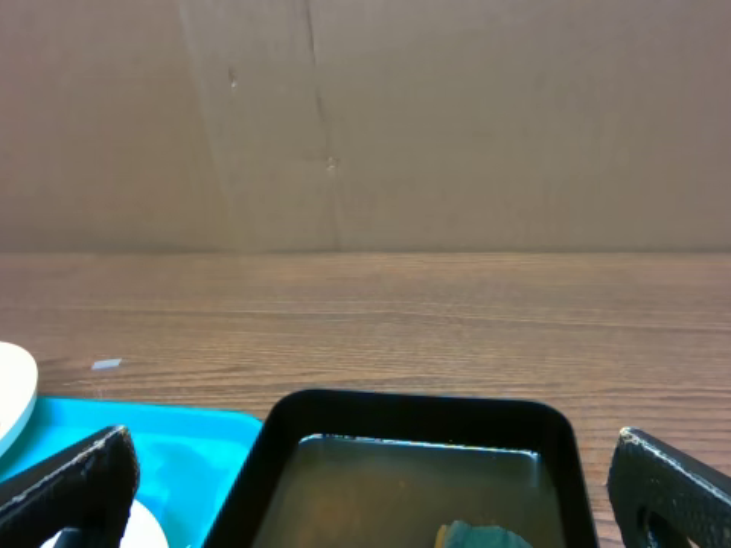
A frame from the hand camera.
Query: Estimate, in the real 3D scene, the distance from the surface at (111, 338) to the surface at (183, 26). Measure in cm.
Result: About 35.5 cm.
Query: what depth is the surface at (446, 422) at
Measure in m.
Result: Its depth is about 0.324 m.
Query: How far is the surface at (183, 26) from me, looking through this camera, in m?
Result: It's about 0.558 m away.
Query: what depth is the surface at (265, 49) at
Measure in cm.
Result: 55.4 cm from the camera.
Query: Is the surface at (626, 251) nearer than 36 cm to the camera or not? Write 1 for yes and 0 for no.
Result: 0
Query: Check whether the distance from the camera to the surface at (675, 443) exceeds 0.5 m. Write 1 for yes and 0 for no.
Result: 0
